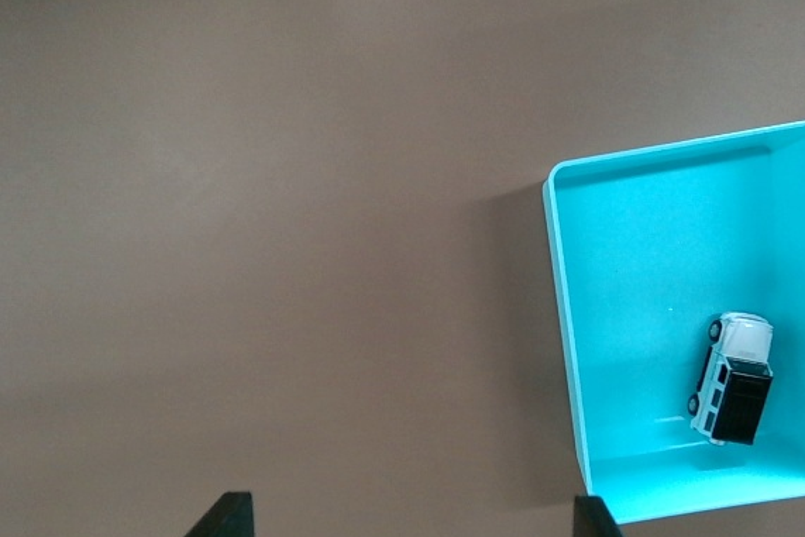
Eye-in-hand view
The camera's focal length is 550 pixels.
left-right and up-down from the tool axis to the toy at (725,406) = 27.2 centimeters right, 7.3 centimeters down
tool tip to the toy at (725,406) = 44.5 centimeters
